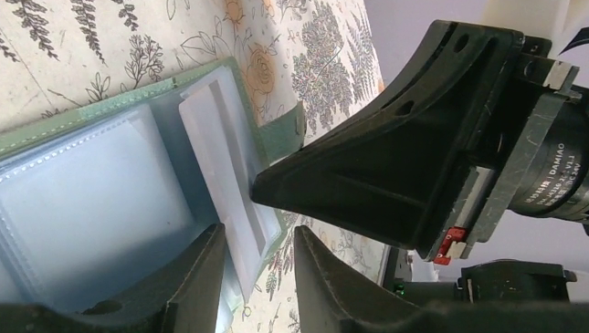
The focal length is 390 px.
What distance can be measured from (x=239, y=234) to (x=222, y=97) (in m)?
0.06

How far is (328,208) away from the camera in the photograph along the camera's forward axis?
0.627 ft

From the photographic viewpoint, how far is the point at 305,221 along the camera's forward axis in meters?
0.26

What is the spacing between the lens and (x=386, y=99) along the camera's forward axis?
18.9 cm

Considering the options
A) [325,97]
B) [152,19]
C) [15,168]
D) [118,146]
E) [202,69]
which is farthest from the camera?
[325,97]

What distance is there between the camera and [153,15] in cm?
15.6

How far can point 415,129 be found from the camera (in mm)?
174

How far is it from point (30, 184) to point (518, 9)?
196 mm

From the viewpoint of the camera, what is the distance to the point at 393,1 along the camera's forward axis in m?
0.55

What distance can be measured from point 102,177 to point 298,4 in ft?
0.76

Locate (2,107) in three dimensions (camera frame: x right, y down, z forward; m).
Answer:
(-0.077, -0.016, 0.098)

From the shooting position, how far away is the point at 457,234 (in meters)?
0.18

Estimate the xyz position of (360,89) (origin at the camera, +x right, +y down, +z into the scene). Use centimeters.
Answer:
(7.0, -8.3, 43.7)

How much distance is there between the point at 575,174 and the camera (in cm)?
17.6

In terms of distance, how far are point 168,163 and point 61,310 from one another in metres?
0.06

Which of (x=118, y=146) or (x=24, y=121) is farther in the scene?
(x=118, y=146)

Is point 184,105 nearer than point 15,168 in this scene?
No
